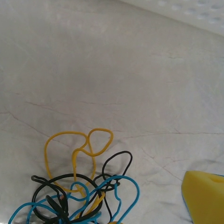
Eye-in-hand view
- the knot at (73,174) depth along approach from the jaw tips: 2 in
- the knot at (73,174) side relative to gripper (left/right): Left
